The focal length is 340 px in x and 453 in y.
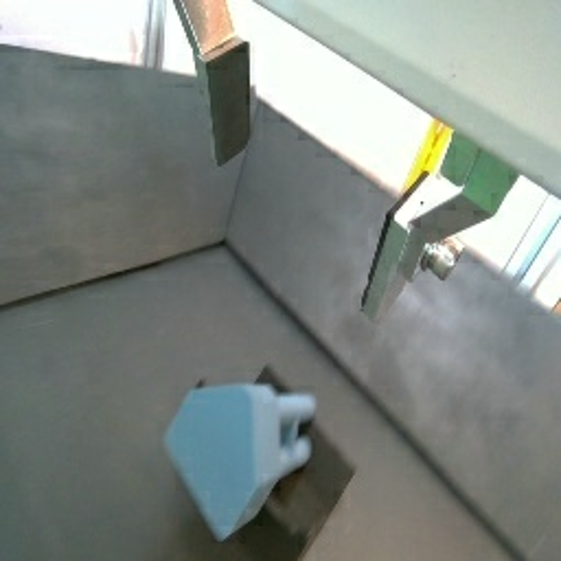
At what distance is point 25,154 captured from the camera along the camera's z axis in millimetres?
371

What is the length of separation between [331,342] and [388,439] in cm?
11.5

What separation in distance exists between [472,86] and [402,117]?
0.58 metres

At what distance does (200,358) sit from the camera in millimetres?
398

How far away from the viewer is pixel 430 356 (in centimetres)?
43.2

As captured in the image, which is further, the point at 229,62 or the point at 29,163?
the point at 29,163

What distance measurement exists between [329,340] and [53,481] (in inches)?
12.84

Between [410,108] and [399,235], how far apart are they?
54.0cm

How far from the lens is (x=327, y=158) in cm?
55.9

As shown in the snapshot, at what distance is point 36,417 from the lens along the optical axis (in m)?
0.29

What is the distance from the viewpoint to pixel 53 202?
387 millimetres

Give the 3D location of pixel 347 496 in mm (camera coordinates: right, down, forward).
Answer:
(73, 160, 342)

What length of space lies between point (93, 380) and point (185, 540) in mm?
149

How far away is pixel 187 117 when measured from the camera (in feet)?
1.72

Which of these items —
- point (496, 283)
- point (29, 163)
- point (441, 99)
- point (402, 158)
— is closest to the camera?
point (441, 99)

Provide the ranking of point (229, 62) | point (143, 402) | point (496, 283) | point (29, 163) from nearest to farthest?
1. point (229, 62)
2. point (143, 402)
3. point (29, 163)
4. point (496, 283)

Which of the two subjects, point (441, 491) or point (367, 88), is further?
point (367, 88)

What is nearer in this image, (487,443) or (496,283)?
(487,443)

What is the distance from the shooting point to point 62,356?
0.34 metres

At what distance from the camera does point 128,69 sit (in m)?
0.47

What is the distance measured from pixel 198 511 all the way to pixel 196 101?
442mm

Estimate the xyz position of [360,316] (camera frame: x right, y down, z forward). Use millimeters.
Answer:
(118, 35, 468)

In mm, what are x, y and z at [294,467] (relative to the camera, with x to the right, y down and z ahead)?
(18, 123, 302)
